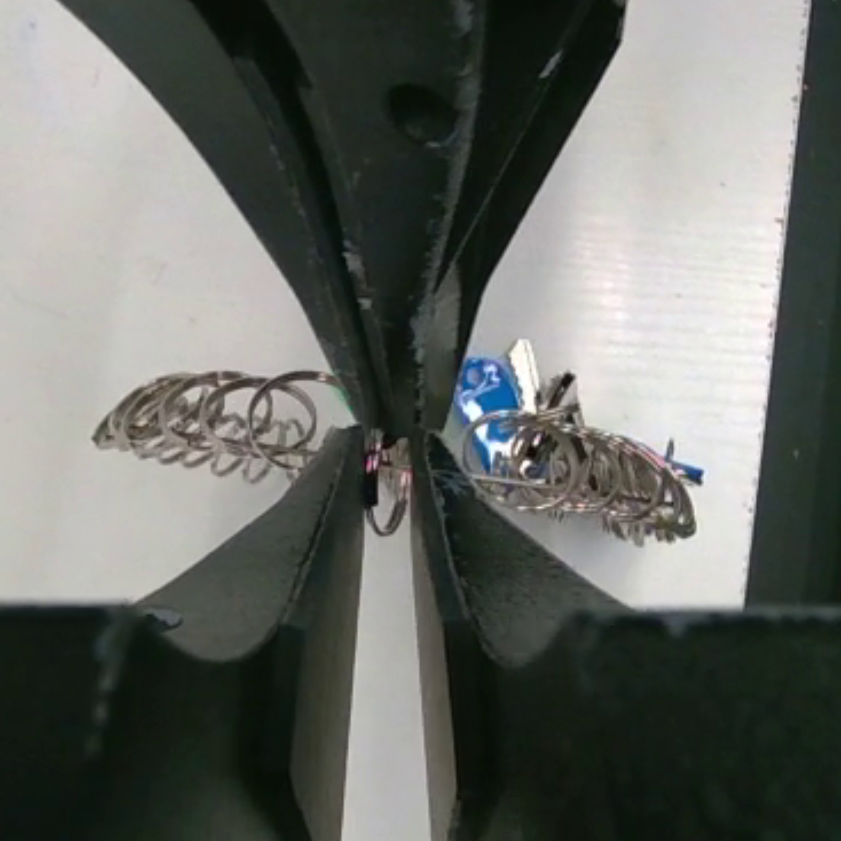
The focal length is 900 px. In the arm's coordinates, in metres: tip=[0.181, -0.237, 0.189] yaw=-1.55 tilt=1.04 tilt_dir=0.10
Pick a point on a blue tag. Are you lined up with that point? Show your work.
Blue tag: at (489, 388)
Spot straight below the gripper: (388, 451)
Offset right in the picture ≈ 0.010 m
Offset up in the picture ≈ 0.028 m
Picture right, in the arm's axes = (cos(yaw), sin(yaw)) = (cos(-1.55), sin(-1.55)) = (0.021, -1.000)
Picture up, in the arm's axes = (-sin(yaw), cos(yaw)) = (1.000, 0.021)
Move = offset right * picture right + offset up * picture up = 0.010 * (0.021, -1.000) + 0.028 * (1.000, 0.021) = (0.028, -0.009) m
Target = tip + move = (0.181, -0.237) + (0.028, -0.009) = (0.209, -0.246) m
Distance to move = sqrt(0.028^2 + (-0.009)^2) = 0.029 m
Lined up (within 0.02 m)? 0.029 >= 0.02, so no
